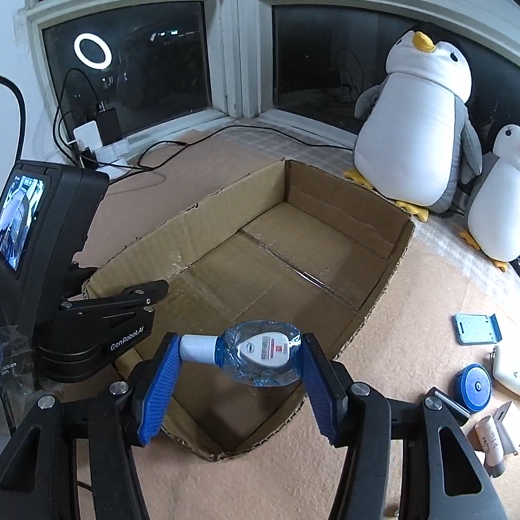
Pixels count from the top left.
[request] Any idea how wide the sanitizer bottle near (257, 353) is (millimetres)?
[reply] 26
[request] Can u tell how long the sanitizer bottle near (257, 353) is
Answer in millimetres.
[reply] 52
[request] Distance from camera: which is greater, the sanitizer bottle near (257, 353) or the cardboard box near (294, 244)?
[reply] cardboard box
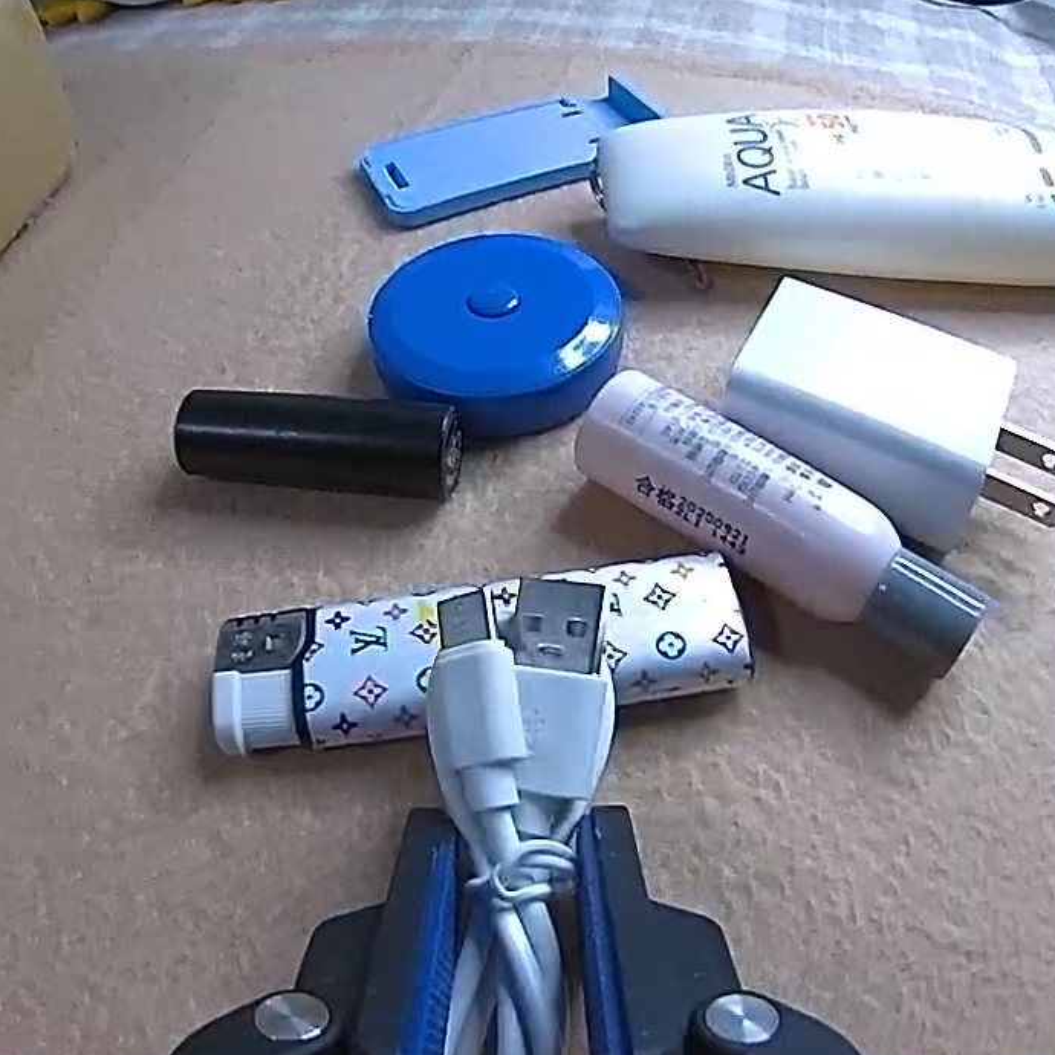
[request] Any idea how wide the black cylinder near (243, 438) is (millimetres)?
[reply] 16
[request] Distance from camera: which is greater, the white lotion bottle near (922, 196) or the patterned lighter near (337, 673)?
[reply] white lotion bottle
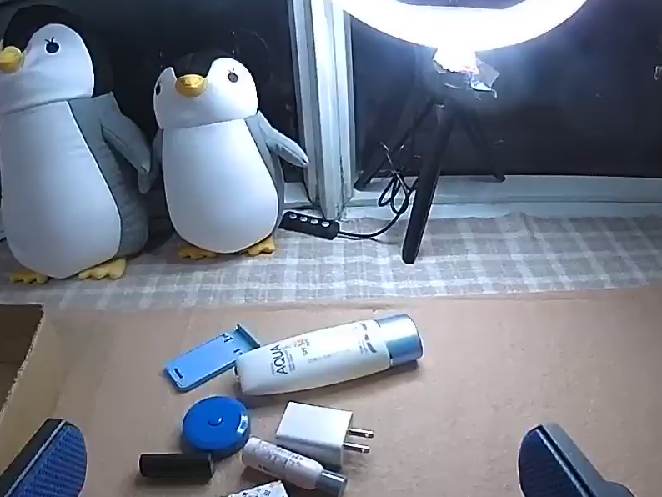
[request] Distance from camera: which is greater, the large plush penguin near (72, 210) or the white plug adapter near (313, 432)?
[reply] large plush penguin
